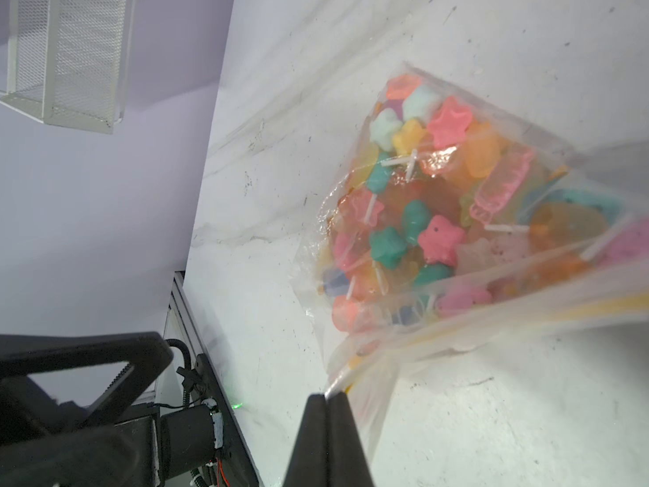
Of the surface at <625, 0> and the surface at <330, 98>, the one with the larger depth is the surface at <330, 98>.
By my estimate, the surface at <10, 68> is 0.349 m from the camera.
The depth at the surface at <568, 205> is 0.115 m.
Of the surface at <593, 375> and the surface at <435, 180>, the one in front from the camera's view is the surface at <593, 375>.
Taking depth into account, the surface at <173, 429> and the surface at <10, 68> are 0.440 m apart.
The distance between the lens and the surface at <173, 429> is 0.334 m.
